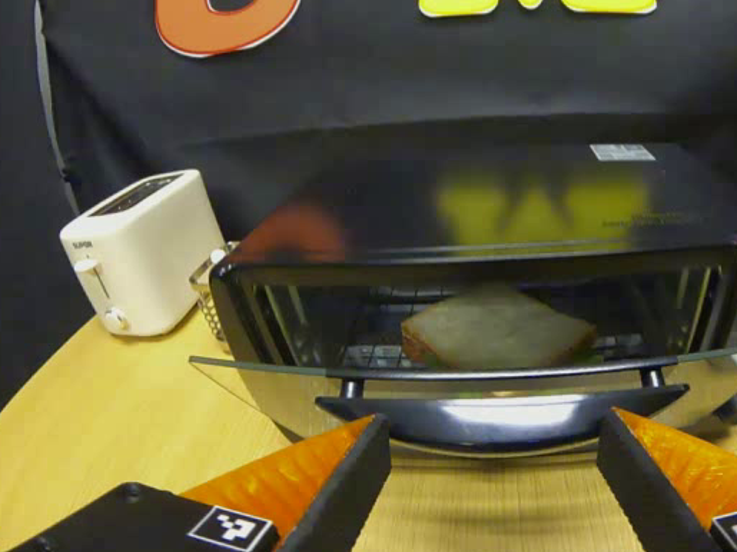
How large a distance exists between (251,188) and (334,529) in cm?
61.5

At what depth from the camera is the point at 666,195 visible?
0.703ft

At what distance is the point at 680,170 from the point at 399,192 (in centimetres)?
19.3

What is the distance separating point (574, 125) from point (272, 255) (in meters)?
0.457

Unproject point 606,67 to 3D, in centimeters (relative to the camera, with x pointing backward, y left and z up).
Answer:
(-45.6, -28.3, 29.7)

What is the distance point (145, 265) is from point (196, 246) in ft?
0.346

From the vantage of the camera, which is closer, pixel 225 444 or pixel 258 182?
pixel 225 444

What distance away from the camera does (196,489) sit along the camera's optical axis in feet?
0.331

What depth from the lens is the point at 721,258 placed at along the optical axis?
0.527ft

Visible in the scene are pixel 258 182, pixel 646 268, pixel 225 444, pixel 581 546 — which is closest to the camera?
pixel 646 268

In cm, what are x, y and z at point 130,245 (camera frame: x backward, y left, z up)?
(-42.5, 24.9, 2.7)

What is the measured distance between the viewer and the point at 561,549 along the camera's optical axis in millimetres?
209

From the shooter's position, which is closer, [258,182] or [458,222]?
[458,222]

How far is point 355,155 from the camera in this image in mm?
591

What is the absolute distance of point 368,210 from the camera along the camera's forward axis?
10.51 inches

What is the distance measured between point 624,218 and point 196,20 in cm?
64.7

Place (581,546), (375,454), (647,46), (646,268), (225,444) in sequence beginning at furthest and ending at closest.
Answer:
(647,46)
(225,444)
(581,546)
(646,268)
(375,454)

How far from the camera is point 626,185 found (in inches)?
9.34

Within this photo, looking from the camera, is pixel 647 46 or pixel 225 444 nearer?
pixel 225 444

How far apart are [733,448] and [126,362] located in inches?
22.01

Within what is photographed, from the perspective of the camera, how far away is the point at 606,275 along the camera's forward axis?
0.585ft

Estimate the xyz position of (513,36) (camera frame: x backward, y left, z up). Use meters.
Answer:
(-0.470, -0.162, 0.336)

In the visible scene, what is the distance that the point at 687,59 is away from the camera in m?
0.416
